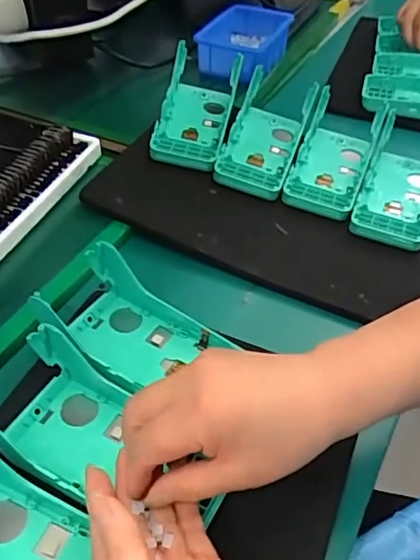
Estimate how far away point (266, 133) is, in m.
0.555
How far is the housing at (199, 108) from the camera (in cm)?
60.1
